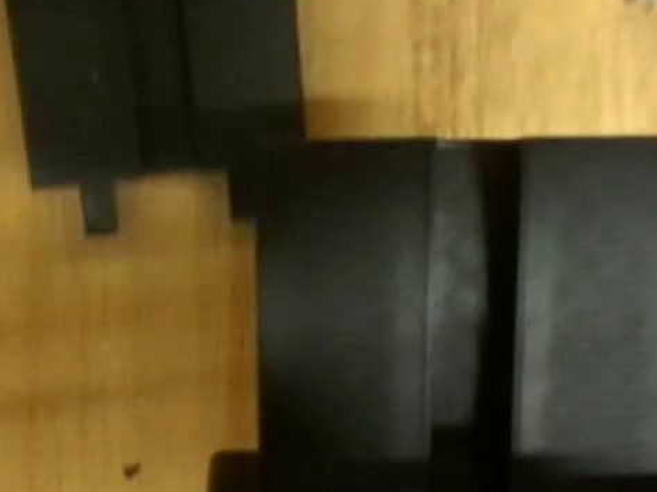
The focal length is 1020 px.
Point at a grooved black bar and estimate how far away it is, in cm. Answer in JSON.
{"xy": [343, 213], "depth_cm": 14.4}
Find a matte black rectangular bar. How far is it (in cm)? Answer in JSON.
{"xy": [610, 190], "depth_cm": 14.5}
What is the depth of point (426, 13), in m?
0.247
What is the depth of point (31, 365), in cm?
25.4
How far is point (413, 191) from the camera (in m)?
0.144
